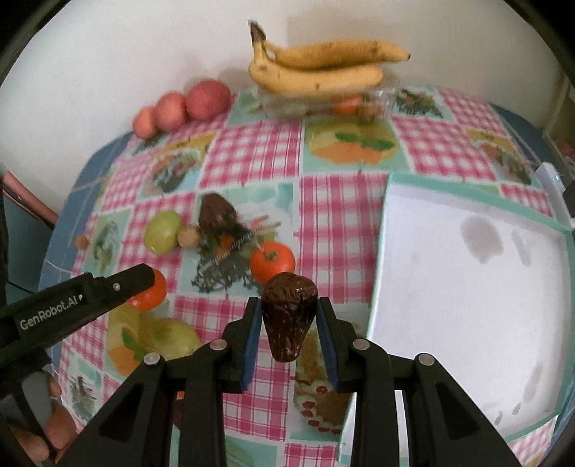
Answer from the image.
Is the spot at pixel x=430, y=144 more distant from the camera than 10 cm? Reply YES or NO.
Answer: YES
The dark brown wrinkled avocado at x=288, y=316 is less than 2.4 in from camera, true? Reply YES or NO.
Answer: NO
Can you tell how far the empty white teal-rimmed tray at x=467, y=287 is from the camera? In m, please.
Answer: 0.144 m
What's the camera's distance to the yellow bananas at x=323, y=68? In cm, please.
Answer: 22.0 cm
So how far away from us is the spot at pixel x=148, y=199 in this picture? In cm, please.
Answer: 27.1 cm
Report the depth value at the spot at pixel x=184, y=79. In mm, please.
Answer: 322 mm
